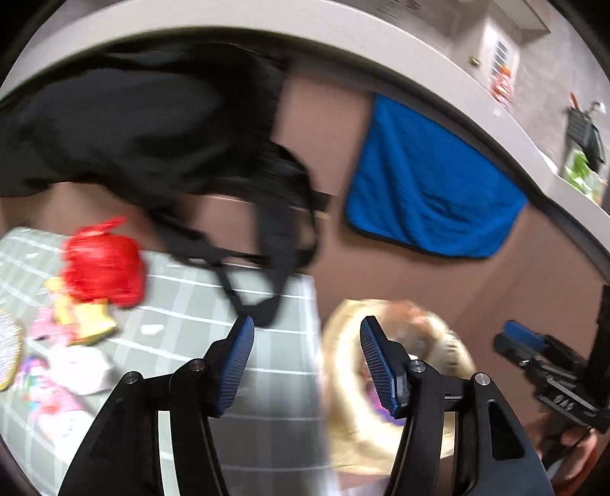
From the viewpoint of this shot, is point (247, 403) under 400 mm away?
Yep
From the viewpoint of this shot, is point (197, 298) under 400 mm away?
Yep
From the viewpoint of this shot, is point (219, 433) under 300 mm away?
Yep
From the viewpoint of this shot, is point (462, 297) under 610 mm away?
Yep
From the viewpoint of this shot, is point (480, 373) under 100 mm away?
Yep
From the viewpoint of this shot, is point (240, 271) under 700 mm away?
Yep
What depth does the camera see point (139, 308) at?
207 mm
